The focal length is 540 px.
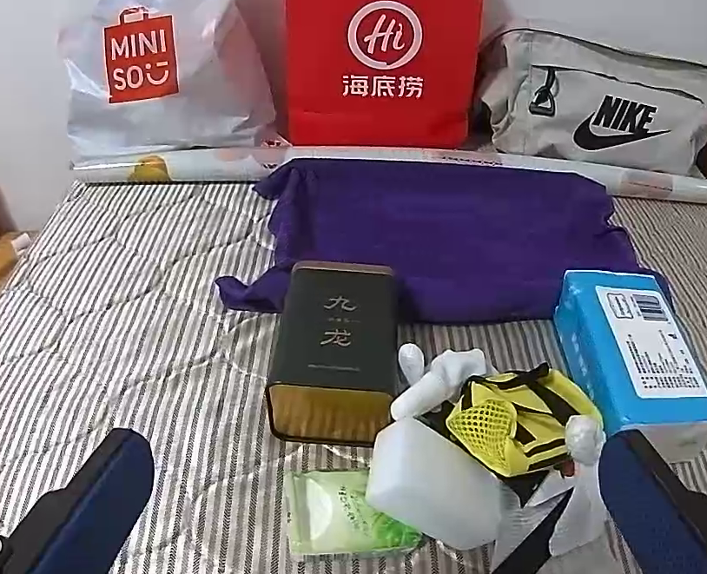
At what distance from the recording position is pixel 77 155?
1.919 ft

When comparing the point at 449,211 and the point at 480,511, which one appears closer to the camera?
the point at 480,511

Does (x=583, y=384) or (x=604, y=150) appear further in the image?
(x=604, y=150)

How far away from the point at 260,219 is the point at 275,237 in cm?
4.7

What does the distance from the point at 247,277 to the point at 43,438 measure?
0.230 metres

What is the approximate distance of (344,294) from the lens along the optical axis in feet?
1.222

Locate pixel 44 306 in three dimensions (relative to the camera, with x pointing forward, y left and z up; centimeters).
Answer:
(44.0, 28.9, -1.8)

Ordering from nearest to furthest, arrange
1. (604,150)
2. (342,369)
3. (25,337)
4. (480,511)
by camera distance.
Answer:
(480,511)
(342,369)
(25,337)
(604,150)

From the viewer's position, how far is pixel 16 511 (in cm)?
28.8

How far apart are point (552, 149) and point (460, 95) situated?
13.4 cm

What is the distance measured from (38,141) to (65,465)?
0.620 metres

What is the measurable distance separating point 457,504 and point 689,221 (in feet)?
1.771

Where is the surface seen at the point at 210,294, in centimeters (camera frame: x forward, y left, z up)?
(46.1, 12.6, -0.7)

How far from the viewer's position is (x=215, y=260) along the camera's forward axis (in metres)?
0.497

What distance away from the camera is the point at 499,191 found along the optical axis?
578mm

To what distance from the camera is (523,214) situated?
0.560 meters

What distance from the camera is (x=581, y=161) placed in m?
0.616

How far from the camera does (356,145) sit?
65.7 cm

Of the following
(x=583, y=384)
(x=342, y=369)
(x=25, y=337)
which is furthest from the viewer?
(x=25, y=337)

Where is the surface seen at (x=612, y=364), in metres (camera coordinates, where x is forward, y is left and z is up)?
(0.334, -0.178, -0.054)

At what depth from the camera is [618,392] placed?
315mm

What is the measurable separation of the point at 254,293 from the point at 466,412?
0.201 meters

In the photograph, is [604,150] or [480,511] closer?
[480,511]
